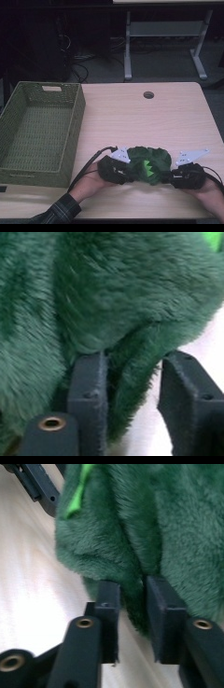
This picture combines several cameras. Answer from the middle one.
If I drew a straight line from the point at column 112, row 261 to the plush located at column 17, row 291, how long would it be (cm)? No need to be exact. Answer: Approximately 3 cm.
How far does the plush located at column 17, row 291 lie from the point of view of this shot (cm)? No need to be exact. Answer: That's 10 cm.
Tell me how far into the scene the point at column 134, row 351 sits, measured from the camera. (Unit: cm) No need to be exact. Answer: It's roughly 9 cm from the lens.
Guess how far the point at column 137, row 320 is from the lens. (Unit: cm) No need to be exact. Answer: About 10 cm.
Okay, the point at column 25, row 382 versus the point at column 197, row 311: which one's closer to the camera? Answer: The point at column 25, row 382 is the nearer one.
